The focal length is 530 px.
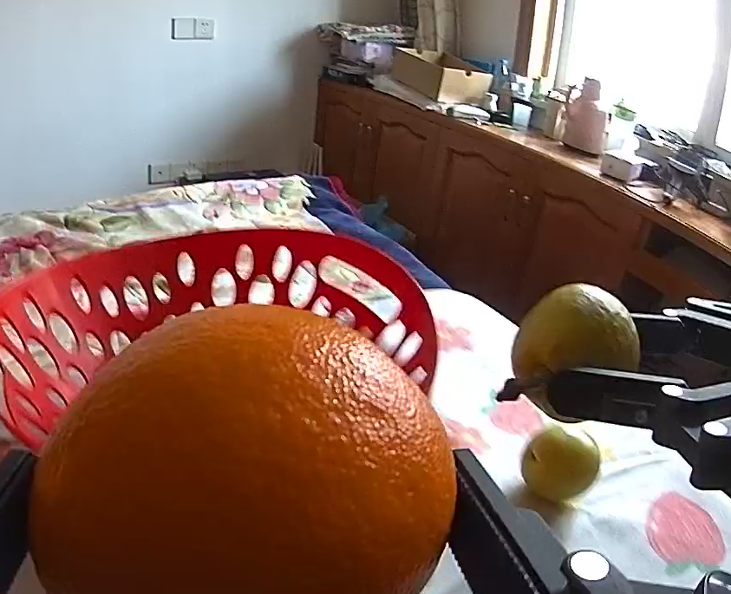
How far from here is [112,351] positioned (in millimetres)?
312

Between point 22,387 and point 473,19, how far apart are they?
7.066ft

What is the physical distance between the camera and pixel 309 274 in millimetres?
366

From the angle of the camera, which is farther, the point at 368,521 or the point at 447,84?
the point at 447,84

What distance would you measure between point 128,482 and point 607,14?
83.69 inches

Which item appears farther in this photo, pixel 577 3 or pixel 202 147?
pixel 202 147

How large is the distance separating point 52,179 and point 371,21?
5.058ft

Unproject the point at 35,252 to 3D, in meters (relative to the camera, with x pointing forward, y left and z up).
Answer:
(0.965, 0.689, 0.099)

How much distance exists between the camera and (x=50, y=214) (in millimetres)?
1091

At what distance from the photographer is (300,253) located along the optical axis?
0.358 metres

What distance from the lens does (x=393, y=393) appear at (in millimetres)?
91

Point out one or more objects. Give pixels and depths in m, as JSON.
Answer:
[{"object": "large orange", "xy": [244, 489], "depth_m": 0.069}, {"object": "pear", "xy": [577, 333], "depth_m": 0.199}, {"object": "small green fruit", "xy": [560, 463], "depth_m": 0.296}, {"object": "basket", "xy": [75, 307], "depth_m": 0.292}]

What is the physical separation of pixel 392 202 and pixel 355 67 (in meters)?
0.587

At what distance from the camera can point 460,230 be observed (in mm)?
1754

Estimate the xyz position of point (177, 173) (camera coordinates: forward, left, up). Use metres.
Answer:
(2.040, 0.753, 0.511)

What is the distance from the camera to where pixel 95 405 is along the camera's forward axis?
7.8 cm

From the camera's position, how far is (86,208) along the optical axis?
45.05 inches

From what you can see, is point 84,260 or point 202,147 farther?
point 202,147
